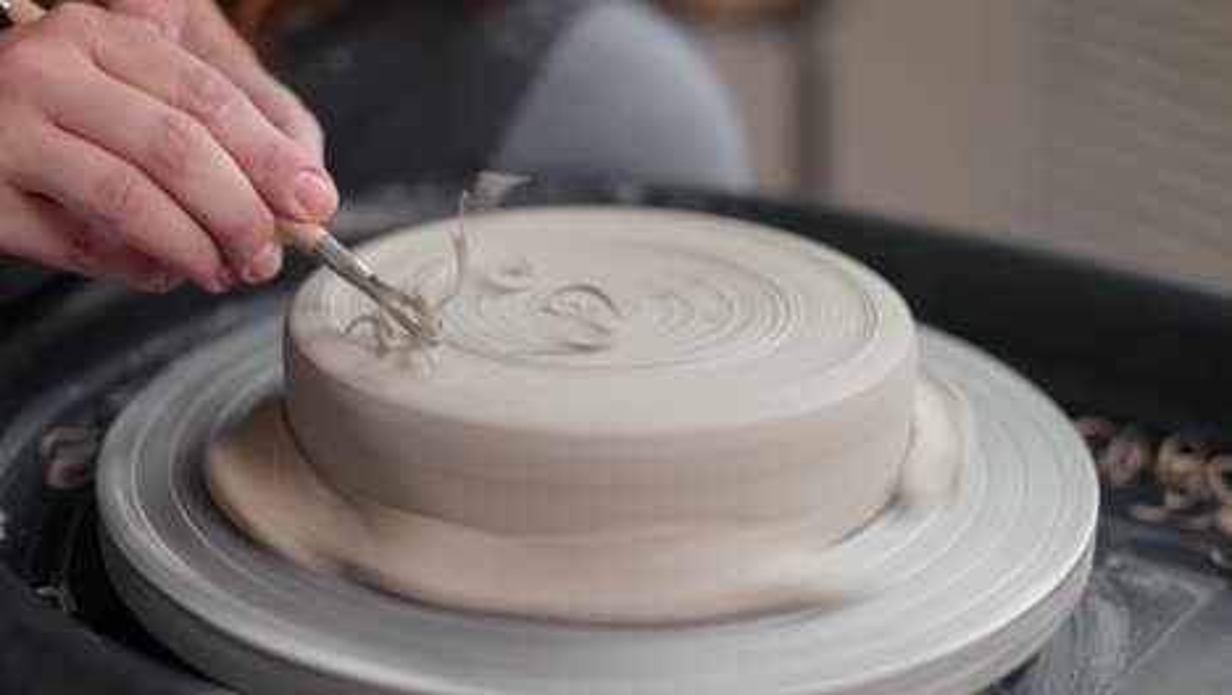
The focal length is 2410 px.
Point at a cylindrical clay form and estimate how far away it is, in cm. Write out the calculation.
Pixel: (593, 419)
Endpoints: (209, 456), (951, 393)
Size in the image = √((951 - 209)² + (456 - 393)²) = 745 px
True size ≈ 22.5 cm
Distance = focal length × true size / size in the image = 2410 × 22.5 / 745 = 72.8 cm
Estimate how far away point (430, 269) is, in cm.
80.8
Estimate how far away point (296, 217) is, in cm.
73.3
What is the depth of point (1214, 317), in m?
0.88
